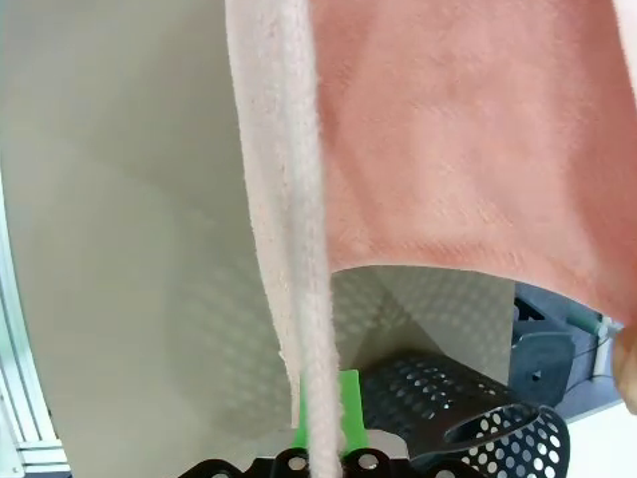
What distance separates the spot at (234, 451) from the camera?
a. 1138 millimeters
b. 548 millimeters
b
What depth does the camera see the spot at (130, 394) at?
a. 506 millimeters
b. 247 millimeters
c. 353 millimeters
a
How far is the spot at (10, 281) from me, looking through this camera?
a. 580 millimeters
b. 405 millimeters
a
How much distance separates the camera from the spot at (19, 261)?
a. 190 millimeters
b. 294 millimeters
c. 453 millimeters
c
